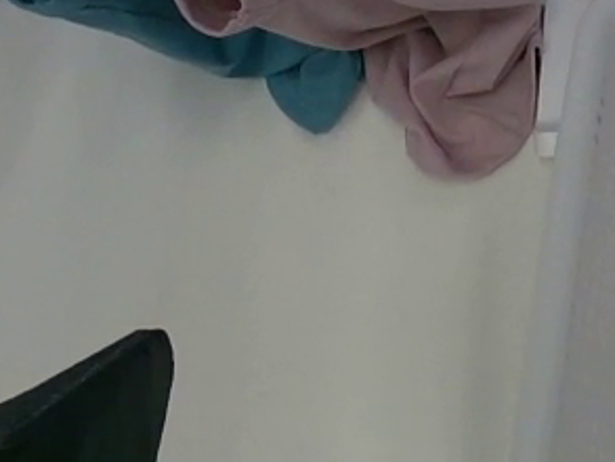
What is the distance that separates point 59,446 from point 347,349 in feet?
1.231

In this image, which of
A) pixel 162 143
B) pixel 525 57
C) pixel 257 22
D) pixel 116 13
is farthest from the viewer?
pixel 162 143

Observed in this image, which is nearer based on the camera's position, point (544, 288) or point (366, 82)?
point (544, 288)

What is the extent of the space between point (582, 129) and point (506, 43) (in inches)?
5.37

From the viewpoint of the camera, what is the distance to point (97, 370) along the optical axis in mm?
125

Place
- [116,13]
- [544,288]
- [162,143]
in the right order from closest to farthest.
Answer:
[544,288], [116,13], [162,143]

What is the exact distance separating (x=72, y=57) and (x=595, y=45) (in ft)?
1.406

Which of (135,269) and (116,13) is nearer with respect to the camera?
(116,13)

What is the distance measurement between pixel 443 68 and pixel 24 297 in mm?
323

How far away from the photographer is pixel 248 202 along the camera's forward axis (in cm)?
54.3

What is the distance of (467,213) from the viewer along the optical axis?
0.480 metres

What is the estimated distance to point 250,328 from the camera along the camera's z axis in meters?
0.506

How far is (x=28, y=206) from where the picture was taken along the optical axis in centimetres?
61.6

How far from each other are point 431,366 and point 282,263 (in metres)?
0.119

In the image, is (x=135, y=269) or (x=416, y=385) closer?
(x=416, y=385)

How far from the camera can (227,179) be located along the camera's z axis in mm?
557

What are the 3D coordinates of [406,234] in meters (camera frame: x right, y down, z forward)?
(0.060, 0.002, 0.490)

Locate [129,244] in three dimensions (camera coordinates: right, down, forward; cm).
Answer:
(-11.7, 0.9, 56.7)

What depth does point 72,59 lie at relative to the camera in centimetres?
65.9

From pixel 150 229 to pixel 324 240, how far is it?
5.00 inches

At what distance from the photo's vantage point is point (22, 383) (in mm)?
556

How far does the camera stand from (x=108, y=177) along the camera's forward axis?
1.964ft

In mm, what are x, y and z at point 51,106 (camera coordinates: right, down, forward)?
(-191, -94, 648)
